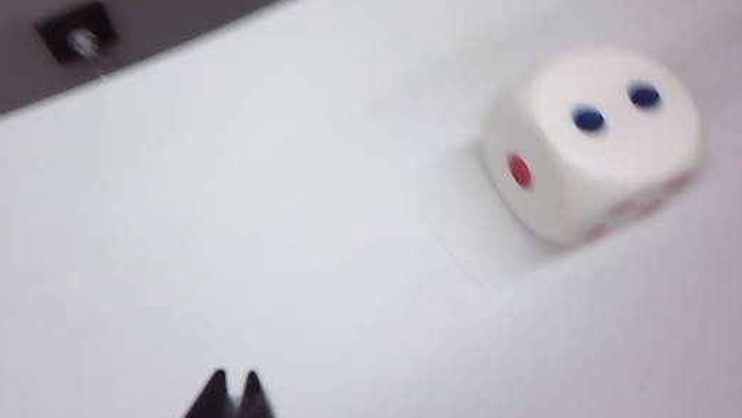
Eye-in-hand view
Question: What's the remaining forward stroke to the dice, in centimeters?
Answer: ~19.9 centimetres

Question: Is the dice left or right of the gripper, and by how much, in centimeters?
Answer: 14.6 centimetres right

